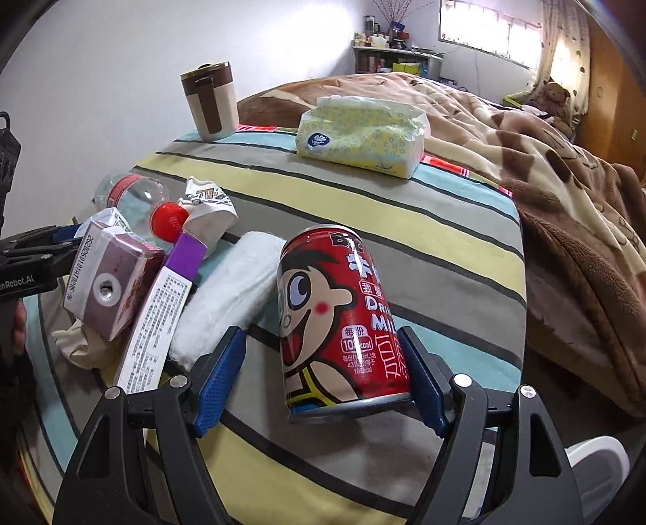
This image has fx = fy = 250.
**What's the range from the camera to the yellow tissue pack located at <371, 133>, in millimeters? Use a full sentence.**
The camera sees the yellow tissue pack located at <371, 133> at a depth of 226 millimetres.

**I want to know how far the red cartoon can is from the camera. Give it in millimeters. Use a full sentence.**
Looking through the camera, the red cartoon can is about 84 millimetres away.

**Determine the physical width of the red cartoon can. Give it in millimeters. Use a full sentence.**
From the image, the width of the red cartoon can is estimated at 47 millimetres.

